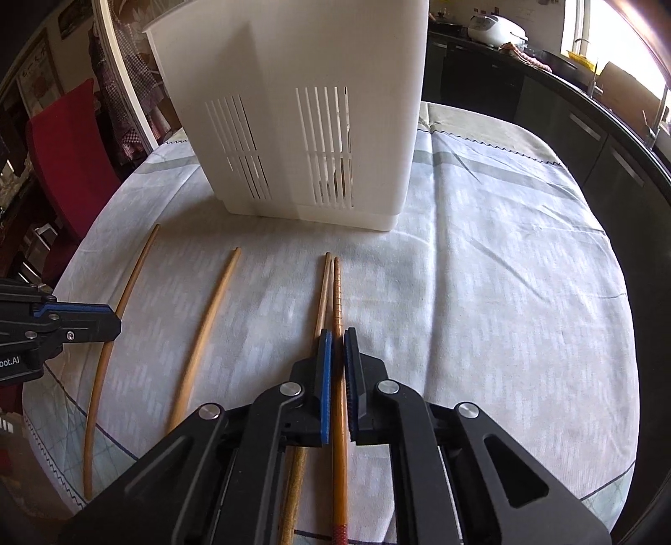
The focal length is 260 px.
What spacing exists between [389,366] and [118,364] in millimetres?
181

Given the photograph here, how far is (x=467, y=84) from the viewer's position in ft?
2.76

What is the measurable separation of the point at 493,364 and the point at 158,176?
0.37 metres

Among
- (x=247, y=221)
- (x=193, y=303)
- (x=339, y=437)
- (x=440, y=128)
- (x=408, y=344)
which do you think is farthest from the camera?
(x=440, y=128)

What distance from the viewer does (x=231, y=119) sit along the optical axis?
0.11 m

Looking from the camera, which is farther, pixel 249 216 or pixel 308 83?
pixel 249 216

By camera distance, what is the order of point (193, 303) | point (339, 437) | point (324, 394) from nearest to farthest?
1. point (324, 394)
2. point (339, 437)
3. point (193, 303)

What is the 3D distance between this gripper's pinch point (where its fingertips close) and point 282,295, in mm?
44

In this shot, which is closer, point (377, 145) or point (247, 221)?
point (377, 145)

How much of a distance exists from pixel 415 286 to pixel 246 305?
99 millimetres

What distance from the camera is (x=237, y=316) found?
0.470 ft

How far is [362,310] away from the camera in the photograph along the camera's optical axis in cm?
14.0

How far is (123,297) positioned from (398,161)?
0.21 metres

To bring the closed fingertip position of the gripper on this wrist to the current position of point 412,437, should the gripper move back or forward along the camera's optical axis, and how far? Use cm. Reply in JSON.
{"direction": "back", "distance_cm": 7.1}

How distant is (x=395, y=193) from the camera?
0.14 m

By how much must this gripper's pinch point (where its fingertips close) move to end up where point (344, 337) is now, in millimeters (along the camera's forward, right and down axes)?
(1, 4, -6)

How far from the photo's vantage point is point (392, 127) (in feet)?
0.33

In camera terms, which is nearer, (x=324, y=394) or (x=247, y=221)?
(x=324, y=394)

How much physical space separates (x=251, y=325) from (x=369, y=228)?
0.10 m

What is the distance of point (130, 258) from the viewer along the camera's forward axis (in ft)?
0.59

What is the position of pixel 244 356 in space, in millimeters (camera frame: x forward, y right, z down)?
(130, -48, 43)

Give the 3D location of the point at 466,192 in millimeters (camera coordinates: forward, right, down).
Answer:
(185, 110, -70)

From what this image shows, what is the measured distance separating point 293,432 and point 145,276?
0.577ft

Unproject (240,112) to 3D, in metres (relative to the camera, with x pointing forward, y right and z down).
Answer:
(0.107, -0.048, -0.085)

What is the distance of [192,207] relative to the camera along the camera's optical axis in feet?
0.66

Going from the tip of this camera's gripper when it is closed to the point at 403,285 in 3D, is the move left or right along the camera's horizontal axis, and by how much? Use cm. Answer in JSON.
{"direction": "right", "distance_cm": 3.9}

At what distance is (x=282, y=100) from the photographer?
0.10 meters
